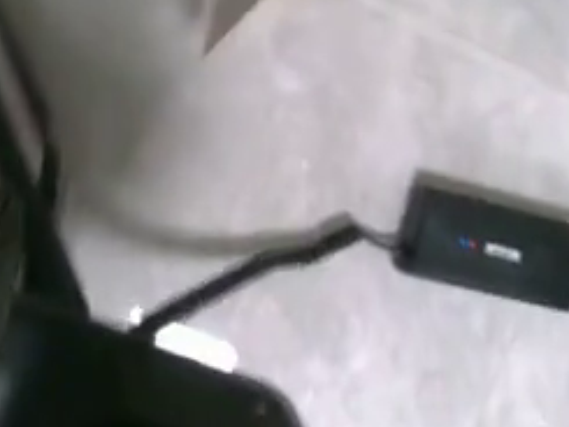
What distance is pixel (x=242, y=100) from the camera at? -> Approximately 0.817 m.
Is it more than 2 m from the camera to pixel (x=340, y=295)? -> nope
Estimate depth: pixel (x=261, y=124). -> It's about 0.824 m away.
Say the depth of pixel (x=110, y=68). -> The camera is 0.782 m from pixel (x=110, y=68).
